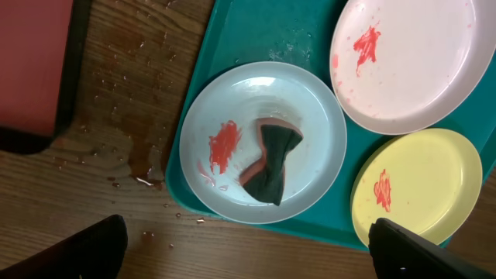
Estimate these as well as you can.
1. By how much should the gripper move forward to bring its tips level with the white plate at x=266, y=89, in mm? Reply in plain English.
Counting only the direction the gripper points, the white plate at x=266, y=89 is ahead of the jaw tips by 202 mm.
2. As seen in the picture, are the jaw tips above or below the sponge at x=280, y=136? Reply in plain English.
The jaw tips appear below the sponge at x=280, y=136 in the picture.
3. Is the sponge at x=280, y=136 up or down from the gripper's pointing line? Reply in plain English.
In the tool frame, the vertical direction toward the sponge at x=280, y=136 is down.
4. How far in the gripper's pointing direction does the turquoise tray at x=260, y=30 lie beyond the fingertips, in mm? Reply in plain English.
Ignoring sideways offset, the turquoise tray at x=260, y=30 is ahead of the fingertips along the approach axis by 212 mm.
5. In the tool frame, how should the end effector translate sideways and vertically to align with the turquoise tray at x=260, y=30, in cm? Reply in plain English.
To line the gripper up with the turquoise tray at x=260, y=30 in its own frame, it should move 1.3 cm to the right and 6.0 cm up.
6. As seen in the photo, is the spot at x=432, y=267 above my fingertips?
No.
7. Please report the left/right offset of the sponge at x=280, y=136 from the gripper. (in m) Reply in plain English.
The off-center distance of the sponge at x=280, y=136 from the gripper centerline is 0.033 m to the right.
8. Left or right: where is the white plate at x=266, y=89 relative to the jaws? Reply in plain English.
Relative to the end effector, the white plate at x=266, y=89 falls on the right.
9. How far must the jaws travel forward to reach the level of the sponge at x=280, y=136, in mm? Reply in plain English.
The approach depth from the fingertips to the sponge at x=280, y=136 is about 168 mm.
